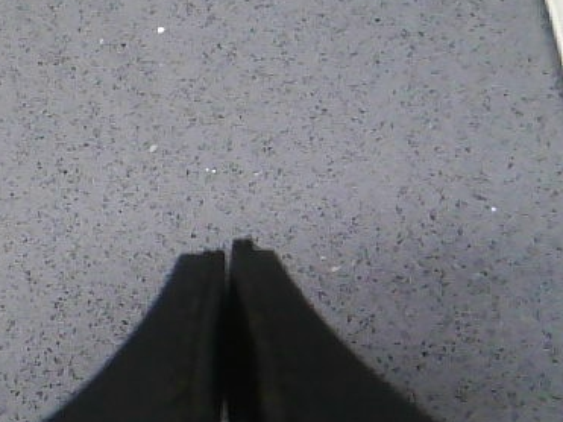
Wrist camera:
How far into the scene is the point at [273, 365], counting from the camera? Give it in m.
roughly 0.087 metres
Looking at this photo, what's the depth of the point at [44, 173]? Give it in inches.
roughly 15.4 inches
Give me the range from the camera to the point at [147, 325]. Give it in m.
roughly 0.096 metres
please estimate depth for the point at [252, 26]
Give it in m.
roughly 0.412 metres
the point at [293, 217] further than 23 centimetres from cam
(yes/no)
yes
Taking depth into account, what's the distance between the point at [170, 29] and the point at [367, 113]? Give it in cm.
roughly 12.4 centimetres
